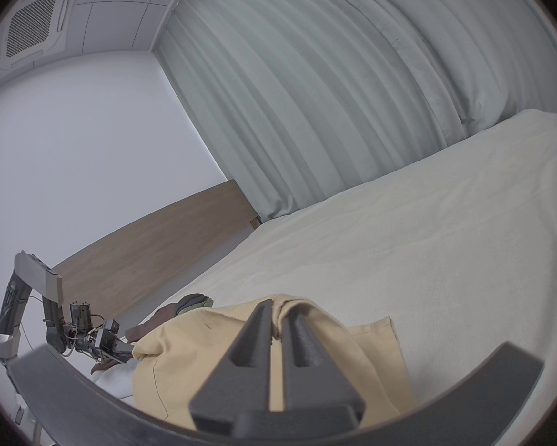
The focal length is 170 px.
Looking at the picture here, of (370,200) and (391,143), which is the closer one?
(370,200)

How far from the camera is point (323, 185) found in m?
1.023

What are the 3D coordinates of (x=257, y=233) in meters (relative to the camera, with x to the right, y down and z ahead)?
(-0.147, 0.073, 1.161)

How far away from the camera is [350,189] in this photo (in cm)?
90.2

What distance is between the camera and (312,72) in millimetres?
708

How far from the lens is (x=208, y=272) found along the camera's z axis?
2.873ft

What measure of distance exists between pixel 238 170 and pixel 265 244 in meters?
0.745

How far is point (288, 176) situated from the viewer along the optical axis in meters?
1.138

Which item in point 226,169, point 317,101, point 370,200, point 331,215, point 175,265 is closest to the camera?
point 370,200

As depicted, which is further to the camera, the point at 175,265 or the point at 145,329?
the point at 175,265

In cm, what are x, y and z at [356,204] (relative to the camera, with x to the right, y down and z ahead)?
(31.6, -7.3, 63.8)

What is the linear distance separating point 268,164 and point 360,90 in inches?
29.97

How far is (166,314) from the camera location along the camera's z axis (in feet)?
1.486

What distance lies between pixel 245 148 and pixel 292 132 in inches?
15.92

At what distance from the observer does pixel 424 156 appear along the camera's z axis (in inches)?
25.95

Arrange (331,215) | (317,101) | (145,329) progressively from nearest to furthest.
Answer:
(145,329) < (331,215) < (317,101)

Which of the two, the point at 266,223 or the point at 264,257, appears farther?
the point at 266,223

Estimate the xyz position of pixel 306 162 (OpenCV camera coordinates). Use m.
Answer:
(0.177, -0.375, 0.995)

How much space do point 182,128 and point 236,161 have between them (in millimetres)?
622

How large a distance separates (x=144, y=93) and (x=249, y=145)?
1177 mm

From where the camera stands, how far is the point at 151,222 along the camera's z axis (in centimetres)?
87.3

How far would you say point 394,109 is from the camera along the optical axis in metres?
0.632

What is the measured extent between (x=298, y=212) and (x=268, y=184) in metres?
0.330
